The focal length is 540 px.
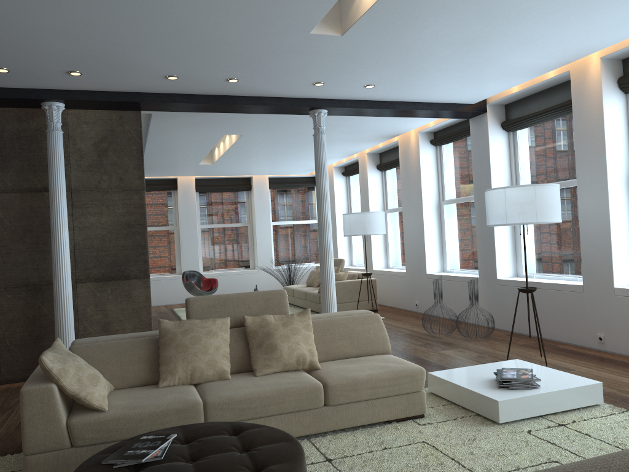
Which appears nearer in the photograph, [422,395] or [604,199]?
[422,395]

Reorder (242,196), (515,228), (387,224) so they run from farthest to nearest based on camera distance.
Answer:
(242,196), (387,224), (515,228)

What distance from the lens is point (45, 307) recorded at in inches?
230

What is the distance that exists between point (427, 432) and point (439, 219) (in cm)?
583

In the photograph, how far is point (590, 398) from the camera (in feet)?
12.7

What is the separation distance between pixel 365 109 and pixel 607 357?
3799mm

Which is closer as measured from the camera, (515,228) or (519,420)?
(519,420)

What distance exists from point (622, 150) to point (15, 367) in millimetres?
6696

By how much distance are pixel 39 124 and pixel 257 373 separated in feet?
12.9

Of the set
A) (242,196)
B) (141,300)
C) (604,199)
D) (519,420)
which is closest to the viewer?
(519,420)

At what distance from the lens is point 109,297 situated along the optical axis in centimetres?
604

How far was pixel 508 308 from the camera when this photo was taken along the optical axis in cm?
704

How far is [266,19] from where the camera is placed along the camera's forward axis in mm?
4096

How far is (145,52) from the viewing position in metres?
4.64

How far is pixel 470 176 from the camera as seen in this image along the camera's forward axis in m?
8.28

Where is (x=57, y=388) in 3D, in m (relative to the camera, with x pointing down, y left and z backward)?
(0.88, 1.47, -3.12)

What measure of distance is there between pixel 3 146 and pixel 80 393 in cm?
372

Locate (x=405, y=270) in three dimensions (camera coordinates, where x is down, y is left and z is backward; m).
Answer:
(0.63, -1.67, -9.97)

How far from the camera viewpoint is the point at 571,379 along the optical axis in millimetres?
4024

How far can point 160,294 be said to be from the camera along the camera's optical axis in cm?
1274

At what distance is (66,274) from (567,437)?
15.7 ft

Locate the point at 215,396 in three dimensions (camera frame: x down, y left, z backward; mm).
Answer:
(1003, 618, -3415)

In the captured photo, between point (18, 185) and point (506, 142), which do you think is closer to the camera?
point (18, 185)
